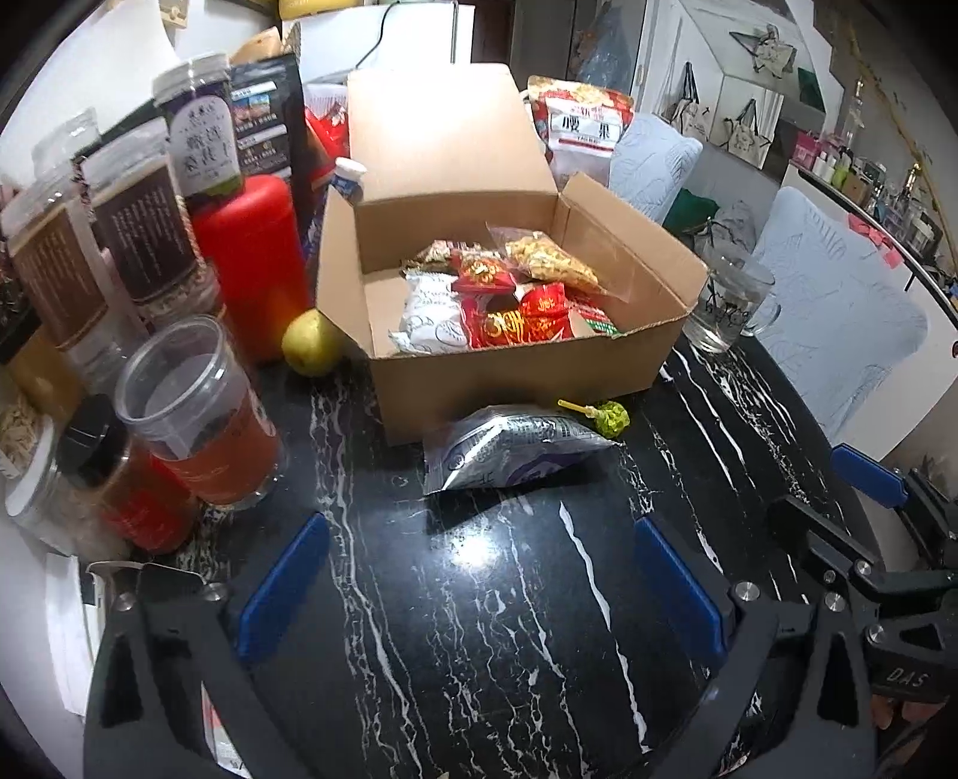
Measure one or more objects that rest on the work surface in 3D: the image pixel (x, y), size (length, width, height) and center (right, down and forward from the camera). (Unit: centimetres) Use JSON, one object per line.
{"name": "silver snack bag", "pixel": [505, 446], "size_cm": [11.6, 4.0, 5.0], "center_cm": [2.2, 4.1, 23.0]}

